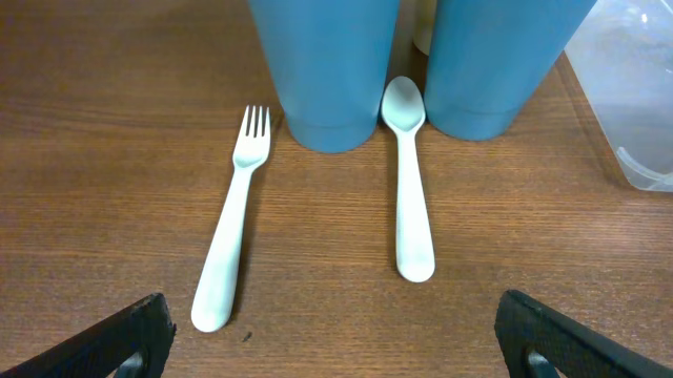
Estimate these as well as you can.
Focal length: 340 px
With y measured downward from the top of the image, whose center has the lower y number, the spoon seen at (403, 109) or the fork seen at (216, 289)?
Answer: The spoon
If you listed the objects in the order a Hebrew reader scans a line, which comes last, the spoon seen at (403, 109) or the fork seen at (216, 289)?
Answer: The fork
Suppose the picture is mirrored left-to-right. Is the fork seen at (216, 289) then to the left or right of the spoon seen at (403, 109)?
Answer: Right
